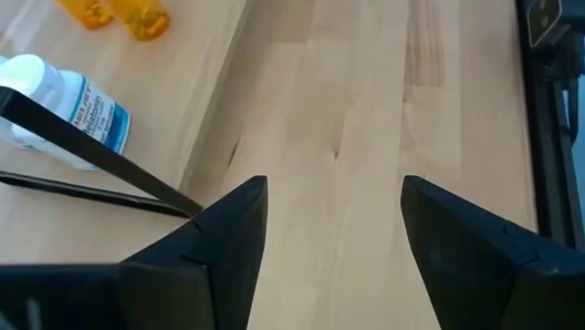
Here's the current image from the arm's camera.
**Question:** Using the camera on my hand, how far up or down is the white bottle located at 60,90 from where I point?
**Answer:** 0.7 centimeters up

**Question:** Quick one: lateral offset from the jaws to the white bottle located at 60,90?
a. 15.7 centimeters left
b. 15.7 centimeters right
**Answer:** a. 15.7 centimeters left

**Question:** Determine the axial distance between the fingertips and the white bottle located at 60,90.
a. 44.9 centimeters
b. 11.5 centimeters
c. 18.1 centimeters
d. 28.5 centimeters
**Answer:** b. 11.5 centimeters

